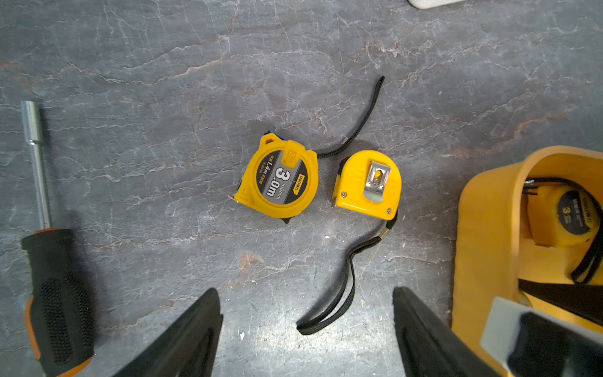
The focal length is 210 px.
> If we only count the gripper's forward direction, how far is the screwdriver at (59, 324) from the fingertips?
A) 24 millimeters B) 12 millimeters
A
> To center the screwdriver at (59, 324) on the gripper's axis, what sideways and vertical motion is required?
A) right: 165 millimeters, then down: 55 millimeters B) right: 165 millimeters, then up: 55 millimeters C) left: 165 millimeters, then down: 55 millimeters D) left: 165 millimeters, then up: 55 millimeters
C
